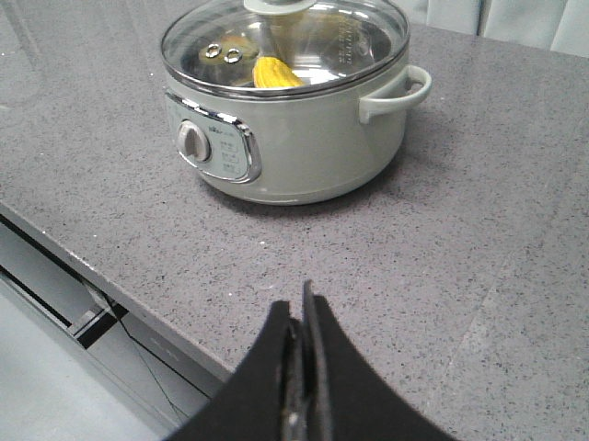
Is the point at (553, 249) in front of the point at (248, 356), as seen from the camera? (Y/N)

N

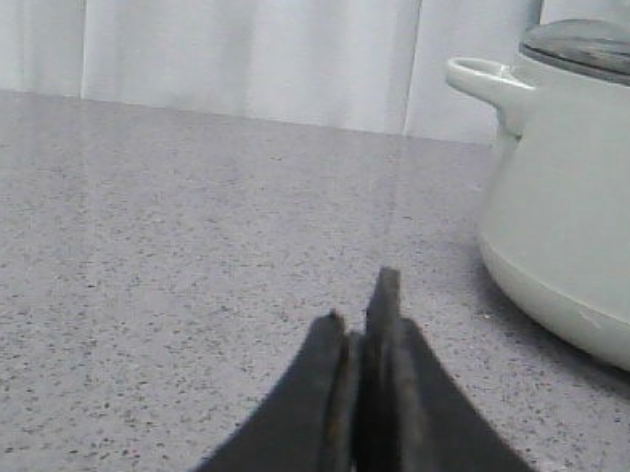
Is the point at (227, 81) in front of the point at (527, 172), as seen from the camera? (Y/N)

N

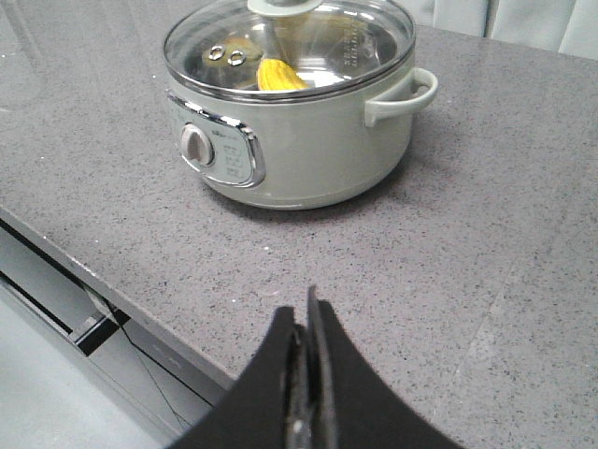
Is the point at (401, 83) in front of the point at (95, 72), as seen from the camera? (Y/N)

Y

